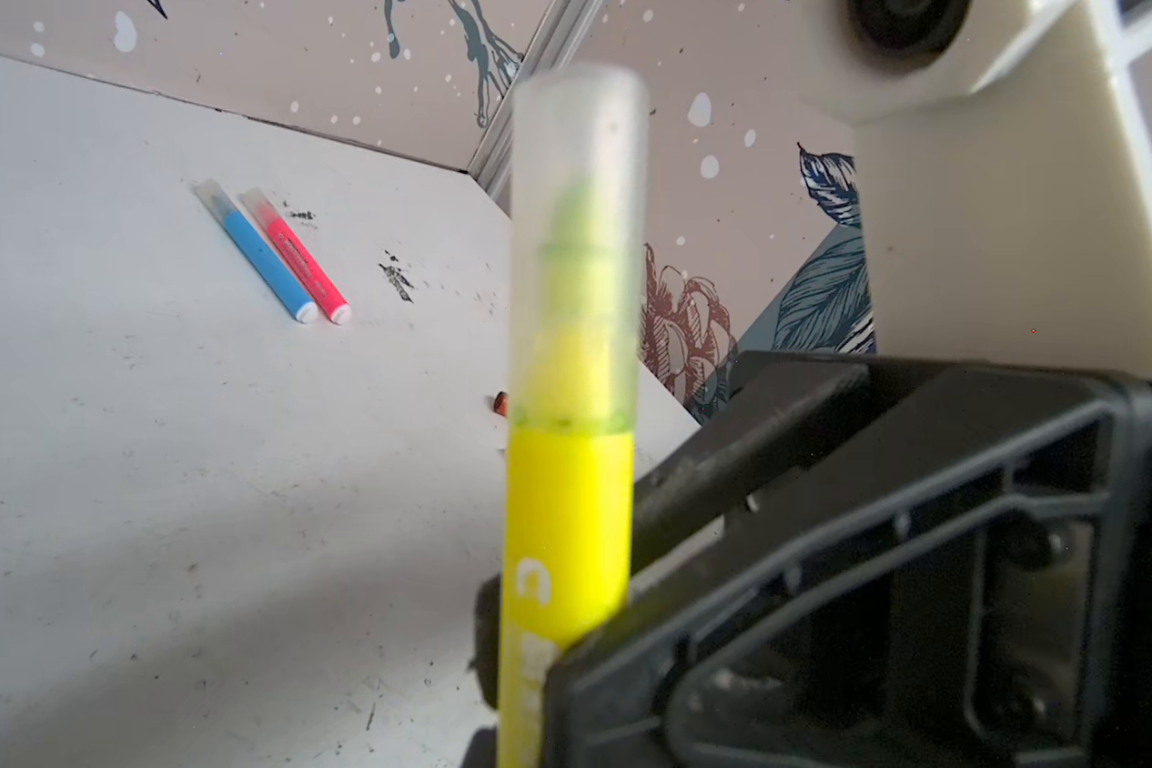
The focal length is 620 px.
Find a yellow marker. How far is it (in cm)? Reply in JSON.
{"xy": [546, 452], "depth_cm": 7.0}
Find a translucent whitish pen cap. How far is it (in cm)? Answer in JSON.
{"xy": [551, 286], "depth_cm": 6.9}
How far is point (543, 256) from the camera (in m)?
0.069
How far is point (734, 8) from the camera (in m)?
0.670
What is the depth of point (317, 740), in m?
0.242
